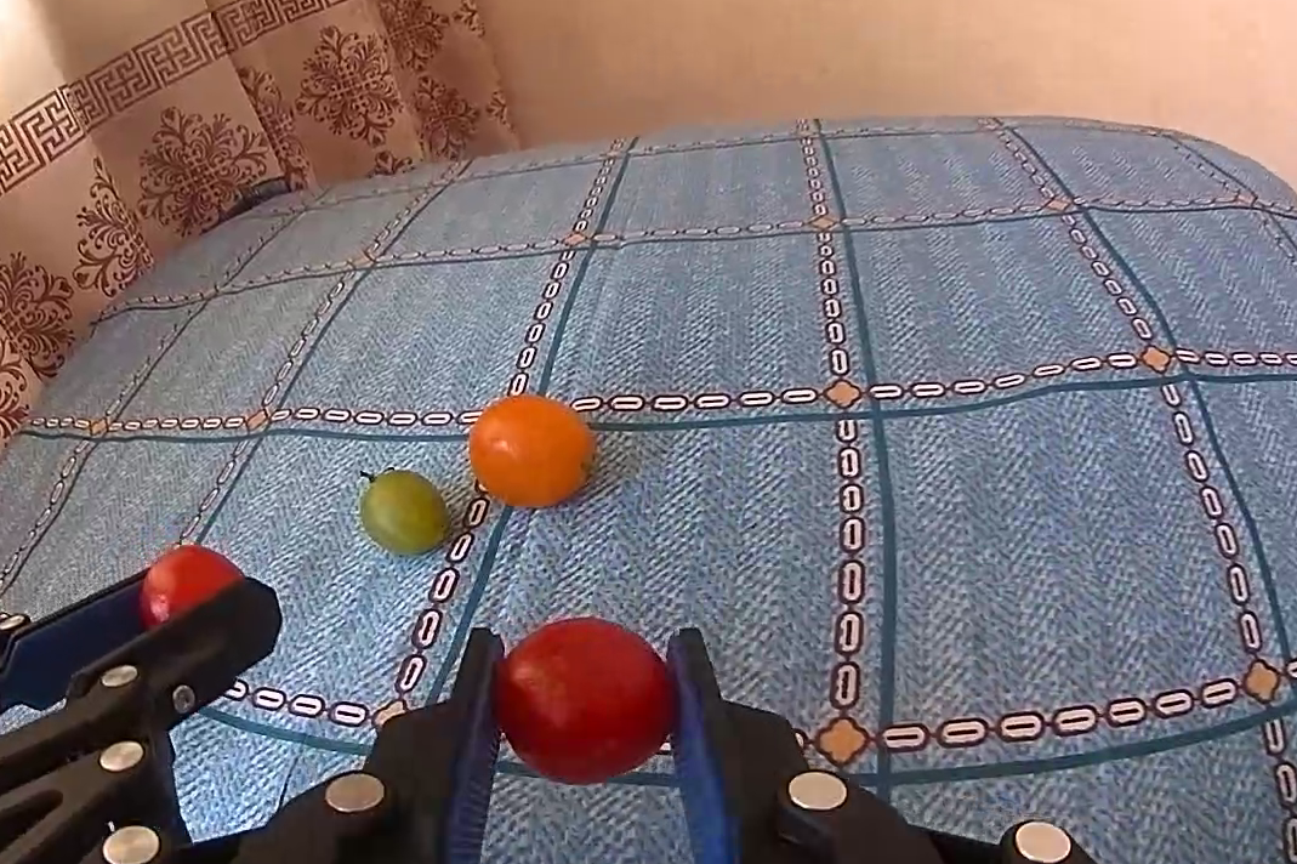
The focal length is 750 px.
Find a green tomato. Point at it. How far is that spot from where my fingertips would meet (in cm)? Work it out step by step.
Where the fingertips would meet: pixel (585, 672), depth: about 12.9 cm
Green tomato: pixel (402, 511), depth: about 24.1 cm
Forward = object depth - fingertip depth = 24.1 - 12.9 = 11.2 cm
Right of the fingertips: about -5.9 cm
Down from the fingertips: about -2.2 cm
Straight-line distance = sqrt(forward^2 + right^2 + down^2) = sqrt(11.2^2 + (-5.9)^2 + (-2.2)^2) = 12.8 cm
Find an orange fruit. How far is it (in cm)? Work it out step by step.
Location: (529, 452)
Edges: (468, 450), (592, 450)
Size in pixels = 592 - 468 = 124 px
Physical size: about 4.1 cm
Depth = focal length * physical size / size in pixels = 750 * 4.1 / 124 = 24.8 cm
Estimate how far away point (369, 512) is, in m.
0.244
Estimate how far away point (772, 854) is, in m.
0.071
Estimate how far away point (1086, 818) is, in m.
0.134
